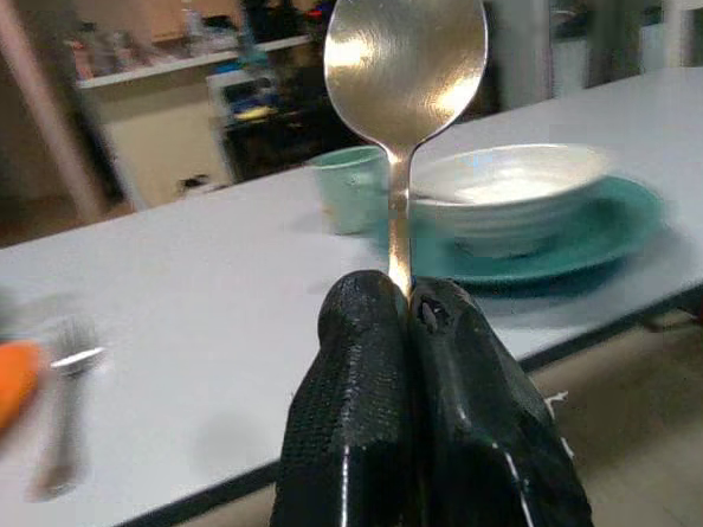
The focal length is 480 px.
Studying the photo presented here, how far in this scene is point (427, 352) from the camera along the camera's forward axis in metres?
0.07

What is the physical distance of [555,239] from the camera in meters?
0.36

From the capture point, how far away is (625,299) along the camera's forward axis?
0.29 m

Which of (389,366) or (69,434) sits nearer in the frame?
(389,366)

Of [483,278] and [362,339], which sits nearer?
[362,339]

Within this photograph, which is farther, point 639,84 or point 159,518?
point 639,84

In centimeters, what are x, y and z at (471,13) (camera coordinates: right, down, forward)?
(3.0, -6.3, 11.9)

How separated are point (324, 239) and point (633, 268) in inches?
11.20

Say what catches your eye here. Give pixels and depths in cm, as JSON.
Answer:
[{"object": "spoon", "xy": [405, 56], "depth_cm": 12.5}]

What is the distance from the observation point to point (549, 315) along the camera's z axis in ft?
0.97

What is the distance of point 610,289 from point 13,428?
0.39m

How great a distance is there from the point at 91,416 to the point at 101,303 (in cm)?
19.4

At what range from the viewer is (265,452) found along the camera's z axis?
9.71 inches

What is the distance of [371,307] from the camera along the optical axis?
0.08 metres

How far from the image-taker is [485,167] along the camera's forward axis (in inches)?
16.88

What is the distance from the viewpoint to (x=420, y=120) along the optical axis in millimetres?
127

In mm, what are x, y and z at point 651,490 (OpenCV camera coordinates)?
(527, 400, 839)

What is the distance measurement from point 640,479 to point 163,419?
904 millimetres
